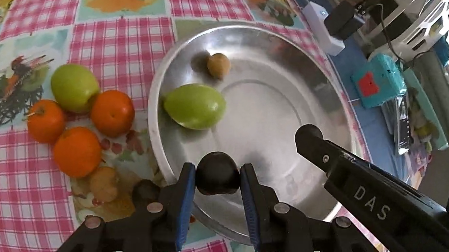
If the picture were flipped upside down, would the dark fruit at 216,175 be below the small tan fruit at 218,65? no
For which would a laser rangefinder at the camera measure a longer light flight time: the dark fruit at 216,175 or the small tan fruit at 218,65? the small tan fruit
